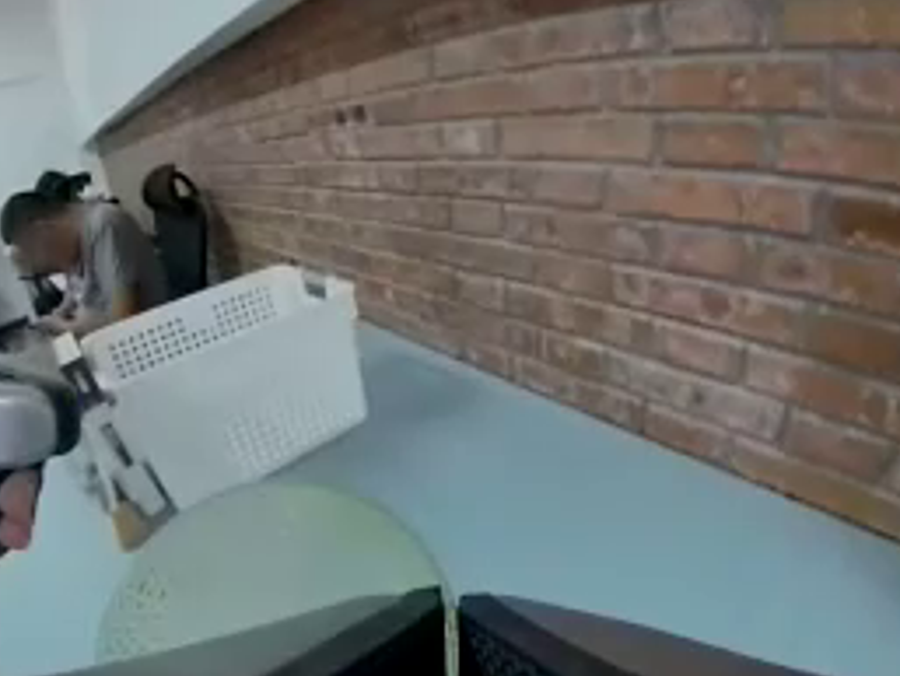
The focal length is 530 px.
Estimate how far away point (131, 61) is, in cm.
159.4
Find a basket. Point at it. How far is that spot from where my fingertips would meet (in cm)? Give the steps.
Where the fingertips would meet: at (416, 586), depth ≈ 10.7 cm
Basket: at (243, 376), depth ≈ 64.2 cm
Forward = object depth − fingertip depth = 64.2 − 10.7 = 53.5 cm
Right of the fingertips ≈ -25.3 cm
Down from the fingertips ≈ -0.4 cm
Straight-line distance = √(forward² + right² + down²) = √(53.5² + (-25.3)² + (-0.4)²) = 59.2 cm
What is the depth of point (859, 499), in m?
0.477
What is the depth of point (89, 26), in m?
2.089
